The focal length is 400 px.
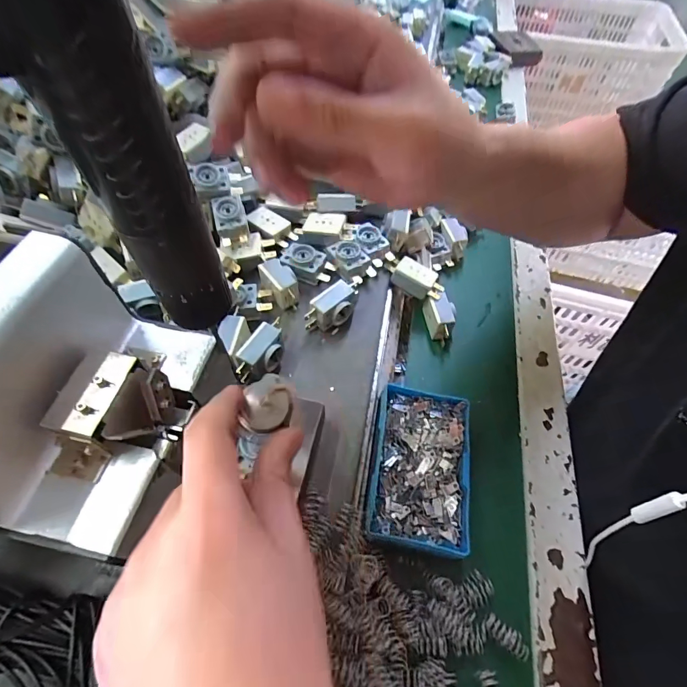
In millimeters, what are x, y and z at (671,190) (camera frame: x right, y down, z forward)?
(240, -112, 292)

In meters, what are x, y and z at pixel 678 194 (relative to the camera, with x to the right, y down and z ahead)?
(0.245, -0.109, 0.292)

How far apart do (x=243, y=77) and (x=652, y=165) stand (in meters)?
0.296

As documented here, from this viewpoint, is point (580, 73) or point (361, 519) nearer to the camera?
point (361, 519)

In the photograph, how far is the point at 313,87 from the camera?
0.147m

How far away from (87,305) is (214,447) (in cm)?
14.7

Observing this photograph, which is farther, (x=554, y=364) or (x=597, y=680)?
(x=554, y=364)

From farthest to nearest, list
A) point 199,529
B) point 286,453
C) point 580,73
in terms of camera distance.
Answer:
point 580,73
point 286,453
point 199,529

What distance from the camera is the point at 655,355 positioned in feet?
0.981

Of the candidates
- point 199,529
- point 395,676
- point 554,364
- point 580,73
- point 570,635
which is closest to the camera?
point 199,529

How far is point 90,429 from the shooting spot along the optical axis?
0.612ft

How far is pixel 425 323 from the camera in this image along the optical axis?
1.281 feet

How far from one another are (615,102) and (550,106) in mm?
181

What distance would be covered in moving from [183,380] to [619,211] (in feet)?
1.113

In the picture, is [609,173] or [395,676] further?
[609,173]

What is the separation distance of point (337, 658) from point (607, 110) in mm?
1547

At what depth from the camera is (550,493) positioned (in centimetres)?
30.5

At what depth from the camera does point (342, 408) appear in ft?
1.011

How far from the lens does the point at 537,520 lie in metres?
0.294

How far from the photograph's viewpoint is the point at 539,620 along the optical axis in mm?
262

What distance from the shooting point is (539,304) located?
404 mm

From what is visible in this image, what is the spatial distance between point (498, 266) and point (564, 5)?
5.051 feet

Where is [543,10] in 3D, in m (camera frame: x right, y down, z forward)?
(0.678, -1.128, 1.349)
